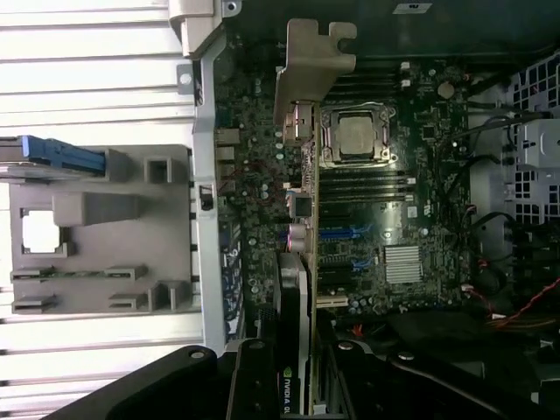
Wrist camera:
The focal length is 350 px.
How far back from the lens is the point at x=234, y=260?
13.1 inches.
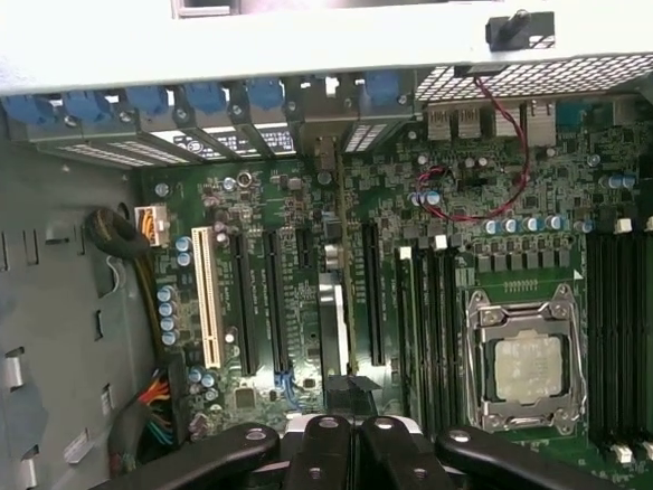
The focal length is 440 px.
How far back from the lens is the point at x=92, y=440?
8.0 inches.
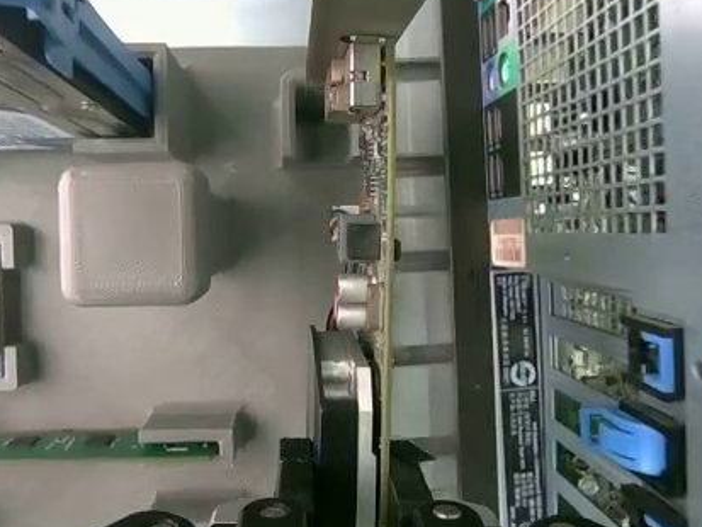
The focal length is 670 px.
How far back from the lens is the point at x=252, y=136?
10.8 inches.
